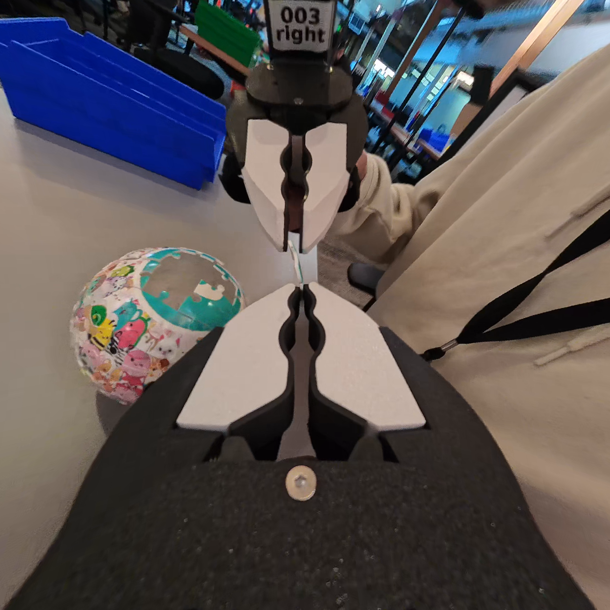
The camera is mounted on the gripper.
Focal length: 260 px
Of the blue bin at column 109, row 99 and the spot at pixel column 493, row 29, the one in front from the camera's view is the blue bin at column 109, row 99.
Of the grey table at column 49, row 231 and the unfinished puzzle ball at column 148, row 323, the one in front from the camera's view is the unfinished puzzle ball.
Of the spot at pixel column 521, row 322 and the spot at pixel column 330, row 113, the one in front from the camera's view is the spot at pixel column 330, row 113.
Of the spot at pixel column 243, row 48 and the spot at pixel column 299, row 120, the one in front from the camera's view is the spot at pixel column 299, row 120.
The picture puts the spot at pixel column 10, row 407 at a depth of 7.5 inches.
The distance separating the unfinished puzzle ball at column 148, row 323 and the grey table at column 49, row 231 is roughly 10.2 inches.
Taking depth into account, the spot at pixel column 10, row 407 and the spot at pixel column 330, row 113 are 12.3 inches apart.
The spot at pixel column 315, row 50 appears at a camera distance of 6.9 inches.
